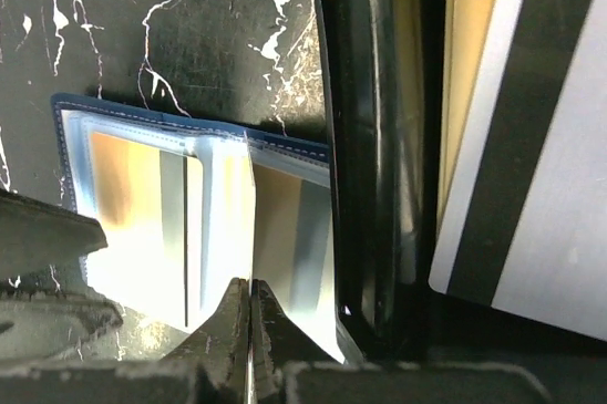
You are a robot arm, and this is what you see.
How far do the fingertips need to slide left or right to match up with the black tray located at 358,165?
2.7 cm to the right

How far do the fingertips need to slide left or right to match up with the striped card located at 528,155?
6.8 cm to the right

